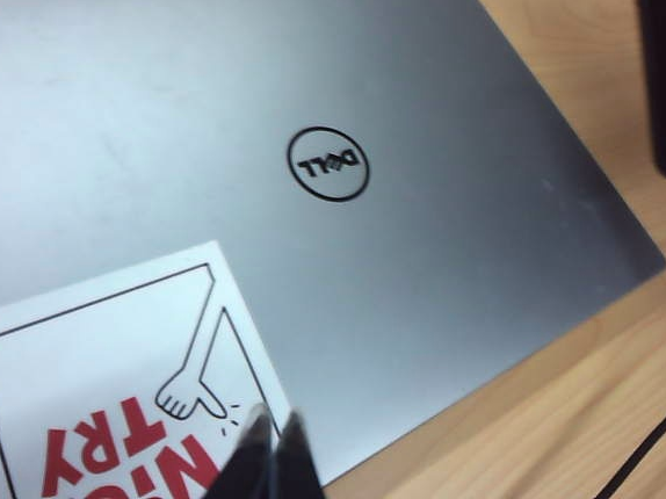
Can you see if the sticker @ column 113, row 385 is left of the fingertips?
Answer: yep
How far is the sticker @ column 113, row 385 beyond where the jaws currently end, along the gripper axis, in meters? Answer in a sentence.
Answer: The forward distance from the fingertips along the tool axis to the sticker @ column 113, row 385 is 0.06 m.
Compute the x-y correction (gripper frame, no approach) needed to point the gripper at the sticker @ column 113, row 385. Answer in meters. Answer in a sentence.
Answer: In the gripper frame, pointing the fingers straight at the sticker @ column 113, row 385 calls for a shift of 0.06 m left and 0.05 m down.
